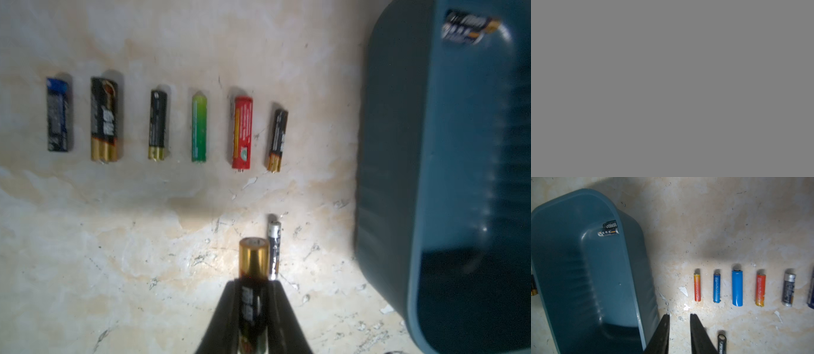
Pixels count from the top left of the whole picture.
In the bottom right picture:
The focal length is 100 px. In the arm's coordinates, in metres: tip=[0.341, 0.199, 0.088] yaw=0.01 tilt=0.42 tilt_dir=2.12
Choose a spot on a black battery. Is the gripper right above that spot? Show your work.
Black battery: at (721, 344)
Going straight down, the gripper lands at: (685, 290)
Offset right in the picture ≈ 0.059 m
Offset up in the picture ≈ -0.074 m
Picture right, in the arm's axes = (cos(yaw), sin(yaw)) = (cos(0.01), sin(0.01)) = (1.000, 0.010)
Picture up, in the arm's axes = (-sin(yaw), cos(yaw)) = (-0.010, 1.000)
Move = offset right × picture right + offset up × picture up = 0.059 × (1.000, 0.010) + (-0.074) × (-0.010, 1.000) = (0.060, -0.073) m
Goal = tip + move = (0.341, 0.199) + (0.060, -0.073) = (0.401, 0.126) m
Length of the move = √(0.060² + (-0.073)²) = 0.094 m
Lined up (within 0.02 m)? 0.094 ≥ 0.02, so no
